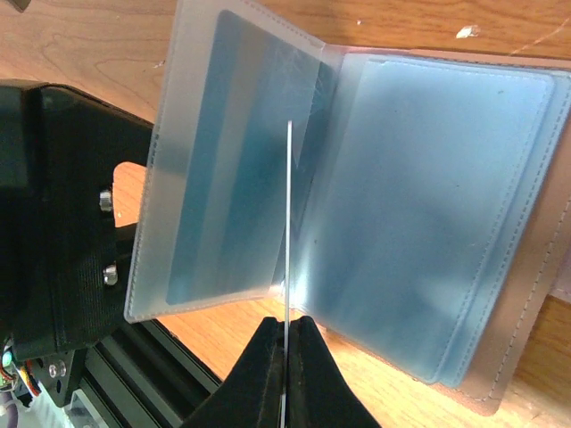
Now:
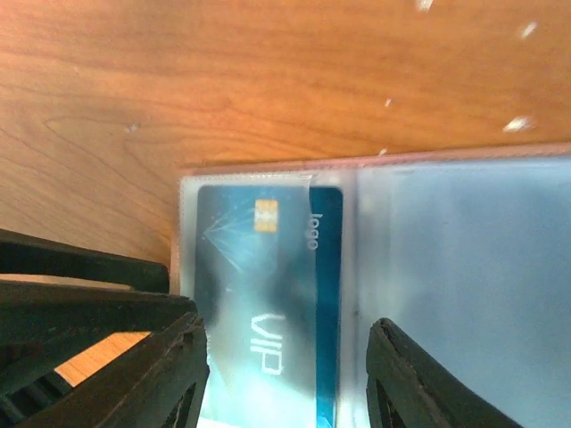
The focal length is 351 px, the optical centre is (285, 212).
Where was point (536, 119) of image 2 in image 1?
[479, 29]
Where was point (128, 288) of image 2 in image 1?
hidden
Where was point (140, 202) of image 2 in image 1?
hidden
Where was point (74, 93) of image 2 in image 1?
[117, 38]
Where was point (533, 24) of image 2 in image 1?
out of view
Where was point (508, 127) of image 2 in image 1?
[455, 37]
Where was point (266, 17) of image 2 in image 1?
out of view
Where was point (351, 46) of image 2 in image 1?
out of view
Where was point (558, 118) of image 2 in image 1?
[499, 23]
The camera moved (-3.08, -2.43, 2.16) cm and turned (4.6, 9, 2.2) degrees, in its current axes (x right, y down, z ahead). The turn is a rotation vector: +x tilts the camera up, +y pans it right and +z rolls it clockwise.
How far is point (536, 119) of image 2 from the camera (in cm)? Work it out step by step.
In image 1: (479, 29)
Lens distortion: small
Corrected for the turn = (479, 29) rotated by (-4.6, -9, -2.2) degrees = (401, 69)
Shift in x = 401 − 536 = -135 px
Pixels from centre = 401 − 285 = 116 px
Depth = (focal length × move right − pixels from centre × move ahead) / shift = (351 × (-3.08) − 116 × 2.16) / (-135) = (-1081.08 − 250.56) / (-135) = -1331.64 / (-135) = 9.9 cm
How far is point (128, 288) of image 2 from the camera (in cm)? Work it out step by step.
In image 1: hidden, so can't triangulate
Depth ≈ 15.5 cm
